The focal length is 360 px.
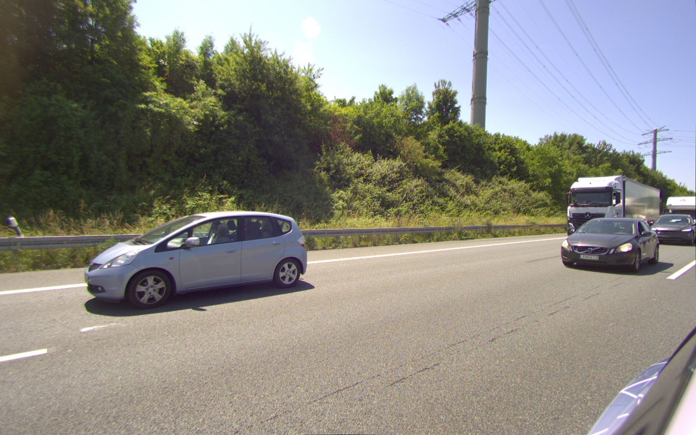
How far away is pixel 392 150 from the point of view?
32.3 meters

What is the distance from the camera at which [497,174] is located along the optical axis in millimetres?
40529

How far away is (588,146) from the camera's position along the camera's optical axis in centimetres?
6754

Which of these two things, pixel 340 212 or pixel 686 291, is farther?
pixel 340 212

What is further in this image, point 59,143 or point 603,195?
point 603,195

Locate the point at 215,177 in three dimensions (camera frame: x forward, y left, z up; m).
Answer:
(17.89, 6.36, 1.74)

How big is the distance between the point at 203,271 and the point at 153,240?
1059 mm

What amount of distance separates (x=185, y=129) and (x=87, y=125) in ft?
13.6

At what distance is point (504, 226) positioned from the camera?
86.0 ft

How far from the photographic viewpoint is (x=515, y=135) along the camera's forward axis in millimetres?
54857

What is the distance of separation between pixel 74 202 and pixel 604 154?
9160cm

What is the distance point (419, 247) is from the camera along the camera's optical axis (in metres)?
15.9

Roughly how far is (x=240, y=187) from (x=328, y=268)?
37.0 feet

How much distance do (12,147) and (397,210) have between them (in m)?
18.4

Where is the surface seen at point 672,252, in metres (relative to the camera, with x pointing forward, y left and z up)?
(14.76, -13.51, -1.55)

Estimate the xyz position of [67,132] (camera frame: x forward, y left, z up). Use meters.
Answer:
(13.37, 10.24, 2.90)

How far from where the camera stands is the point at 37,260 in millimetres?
9457

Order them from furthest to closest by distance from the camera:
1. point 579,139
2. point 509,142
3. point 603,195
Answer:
point 579,139 > point 509,142 > point 603,195

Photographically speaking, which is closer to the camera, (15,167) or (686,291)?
(686,291)

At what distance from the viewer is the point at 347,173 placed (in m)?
24.3

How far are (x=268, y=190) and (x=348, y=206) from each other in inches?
194

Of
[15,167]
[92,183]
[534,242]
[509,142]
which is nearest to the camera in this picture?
[15,167]

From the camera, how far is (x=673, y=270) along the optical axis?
966 centimetres
